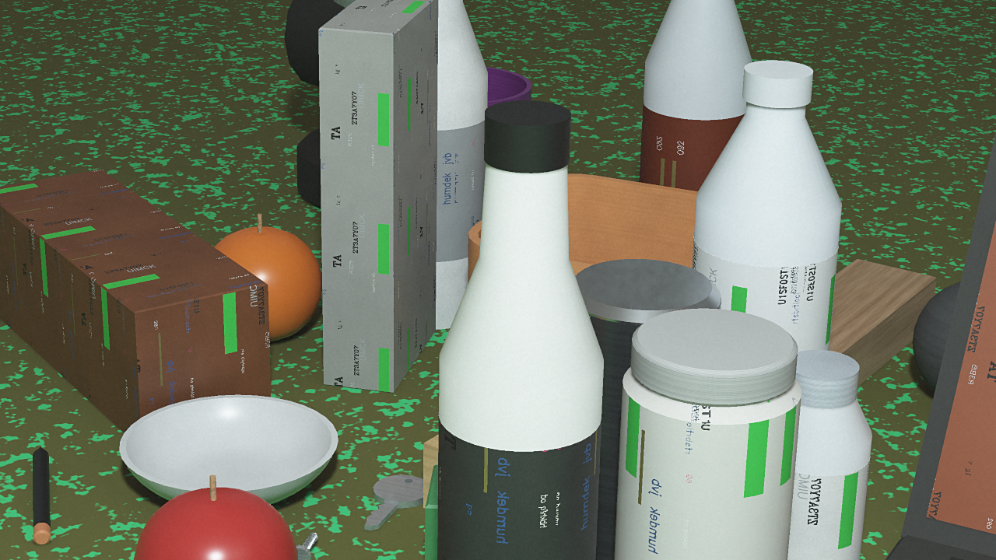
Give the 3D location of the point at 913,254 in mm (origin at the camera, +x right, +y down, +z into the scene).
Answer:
(255, -16, 1210)

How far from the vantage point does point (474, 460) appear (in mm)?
705

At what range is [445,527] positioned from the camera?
728 mm

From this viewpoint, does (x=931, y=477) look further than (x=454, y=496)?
Yes

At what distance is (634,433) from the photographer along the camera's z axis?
75.8 cm

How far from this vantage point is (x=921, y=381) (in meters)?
1.037

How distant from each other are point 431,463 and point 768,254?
0.177 metres

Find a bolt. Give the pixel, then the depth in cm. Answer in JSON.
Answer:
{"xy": [306, 547], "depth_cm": 85.0}

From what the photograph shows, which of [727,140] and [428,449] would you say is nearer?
[428,449]

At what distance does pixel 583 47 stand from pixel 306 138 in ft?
1.384

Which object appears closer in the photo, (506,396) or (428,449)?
(506,396)

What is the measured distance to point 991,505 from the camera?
0.846 meters

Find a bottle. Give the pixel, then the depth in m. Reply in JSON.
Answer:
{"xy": [829, 460], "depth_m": 0.806}

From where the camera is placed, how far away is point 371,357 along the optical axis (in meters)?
1.005

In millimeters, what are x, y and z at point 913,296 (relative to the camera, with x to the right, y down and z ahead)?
(225, 9, 1069)

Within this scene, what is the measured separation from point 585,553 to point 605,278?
0.147 m

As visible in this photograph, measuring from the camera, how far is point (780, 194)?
2.800ft

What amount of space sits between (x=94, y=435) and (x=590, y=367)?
1.140 feet

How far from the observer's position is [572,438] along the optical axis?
704mm
